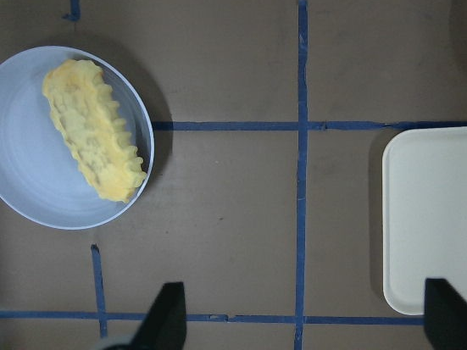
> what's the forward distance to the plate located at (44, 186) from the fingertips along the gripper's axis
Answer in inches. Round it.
Looks like 12 inches.
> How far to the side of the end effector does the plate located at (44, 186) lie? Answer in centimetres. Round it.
From here, 28 centimetres to the left.
